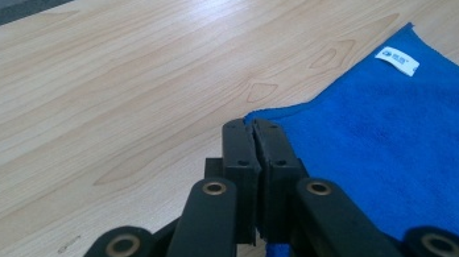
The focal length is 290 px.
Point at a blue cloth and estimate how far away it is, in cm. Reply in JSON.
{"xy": [402, 146], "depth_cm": 21.4}
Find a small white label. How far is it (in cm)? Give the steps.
Position in the image: (397, 61)
Edge pixels: (381, 50), (414, 69)
Apparent span = √((414 - 381)² + (69 - 50)²) = 38 px
Physical span ≈ 3.3 cm
Depth = focal length × physical span / apparent span = 290 × 3.3 / 38 = 25.2 cm
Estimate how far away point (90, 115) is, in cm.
21.3
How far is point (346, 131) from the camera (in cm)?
21.7
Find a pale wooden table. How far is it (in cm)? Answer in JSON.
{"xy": [104, 87], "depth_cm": 22.6}
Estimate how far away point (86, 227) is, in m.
0.174
